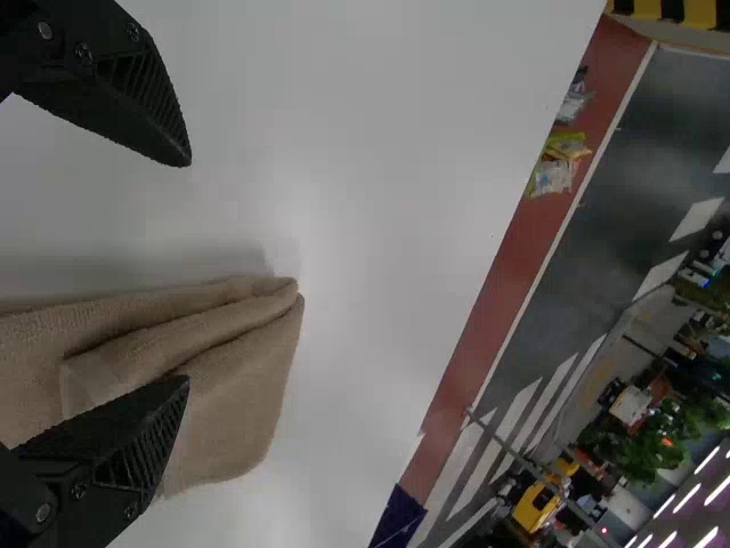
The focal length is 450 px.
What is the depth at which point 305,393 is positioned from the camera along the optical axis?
47.8cm

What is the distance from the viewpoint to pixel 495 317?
3.081 metres

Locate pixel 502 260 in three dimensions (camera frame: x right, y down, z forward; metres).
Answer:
(0.821, -0.052, 2.664)

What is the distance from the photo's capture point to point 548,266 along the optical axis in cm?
323.3

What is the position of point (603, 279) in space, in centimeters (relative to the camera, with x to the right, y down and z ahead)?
(240.2, 9.5, 446.4)

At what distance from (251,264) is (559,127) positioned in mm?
2088

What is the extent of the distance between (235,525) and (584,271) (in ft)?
12.981

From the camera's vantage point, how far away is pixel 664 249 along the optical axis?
18.664 ft

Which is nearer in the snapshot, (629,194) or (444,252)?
(444,252)

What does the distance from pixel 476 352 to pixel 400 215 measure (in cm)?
293.1

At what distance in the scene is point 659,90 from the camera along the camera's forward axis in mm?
2891

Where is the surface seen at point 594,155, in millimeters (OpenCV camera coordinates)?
(1436, -709, 2772)

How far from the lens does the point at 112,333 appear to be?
266 millimetres

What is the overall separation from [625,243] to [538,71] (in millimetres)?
4544

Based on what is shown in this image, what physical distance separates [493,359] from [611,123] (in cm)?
185.1

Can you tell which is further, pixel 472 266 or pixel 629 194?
pixel 629 194

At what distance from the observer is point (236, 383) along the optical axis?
1.014 feet

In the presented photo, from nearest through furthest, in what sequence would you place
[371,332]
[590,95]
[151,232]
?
[151,232] < [371,332] < [590,95]

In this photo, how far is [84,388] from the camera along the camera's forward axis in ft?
0.808

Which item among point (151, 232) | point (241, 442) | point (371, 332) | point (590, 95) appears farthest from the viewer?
point (590, 95)

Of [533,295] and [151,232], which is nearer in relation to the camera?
[151,232]

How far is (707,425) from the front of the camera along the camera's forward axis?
10.412 m

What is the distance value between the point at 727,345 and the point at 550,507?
16.988ft
